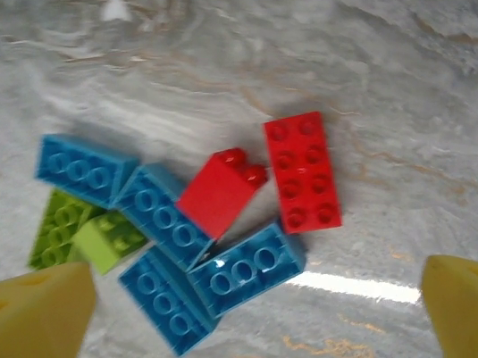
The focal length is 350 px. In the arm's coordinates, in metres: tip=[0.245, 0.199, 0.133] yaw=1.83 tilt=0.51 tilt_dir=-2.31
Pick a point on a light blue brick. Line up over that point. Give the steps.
Light blue brick: pixel (269, 257)
Going straight down, the gripper lands at: (310, 204)
Gap right in the image ≈ -0.025 m
Gap up in the image ≈ -0.032 m
Image right, in the arm's axes = (cos(yaw), sin(yaw)) = (cos(1.83), sin(1.83)) = (-0.256, 0.967)
Image up, in the arm's axes = (-sin(yaw), cos(yaw)) = (-0.967, -0.256)
Move = gap right · image right + gap up · image up = -0.025 · (-0.256, 0.967) + (-0.032) · (-0.967, -0.256) = (0.037, -0.016) m
New position = tip + move = (0.245, 0.199) + (0.037, -0.016) = (0.282, 0.183) m
Distance to move = √(0.037² + (-0.016)²) = 0.040 m
Lined up before moving (within 0.02 m)? 0.040 ≥ 0.02, so no
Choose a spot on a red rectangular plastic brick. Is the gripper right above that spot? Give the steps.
Red rectangular plastic brick: pixel (295, 138)
Going straight down, the gripper lands at: (310, 204)
Gap right in the image ≈ -0.008 m
Gap up in the image ≈ 0.036 m
Image right, in the arm's axes = (cos(yaw), sin(yaw)) = (cos(1.83), sin(1.83)) = (-0.256, 0.967)
Image up, in the arm's axes = (-sin(yaw), cos(yaw)) = (-0.967, -0.256)
Move = gap right · image right + gap up · image up = -0.008 · (-0.256, 0.967) + 0.036 · (-0.967, -0.256) = (-0.033, -0.017) m
New position = tip + move = (0.245, 0.199) + (-0.033, -0.017) = (0.212, 0.182) m
Distance to move = √((-0.033)² + (-0.017)²) = 0.037 m
Lined up (within 0.02 m)? 0.037 ≥ 0.02, so no
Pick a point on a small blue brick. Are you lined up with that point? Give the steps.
Small blue brick: pixel (90, 170)
Going straight down, the gripper lands at: (310, 204)
Gap right in the image ≈ -0.139 m
Gap up in the image ≈ 0.018 m
Image right, in the arm's axes = (cos(yaw), sin(yaw)) = (cos(1.83), sin(1.83)) = (-0.256, 0.967)
Image up, in the arm's axes = (-sin(yaw), cos(yaw)) = (-0.967, -0.256)
Move = gap right · image right + gap up · image up = -0.139 · (-0.256, 0.967) + 0.018 · (-0.967, -0.256) = (0.018, -0.139) m
New position = tip + move = (0.245, 0.199) + (0.018, -0.139) = (0.263, 0.060) m
Distance to move = √(0.018² + (-0.139)²) = 0.140 m
Lined up (within 0.02 m)? 0.140 ≥ 0.02, so no
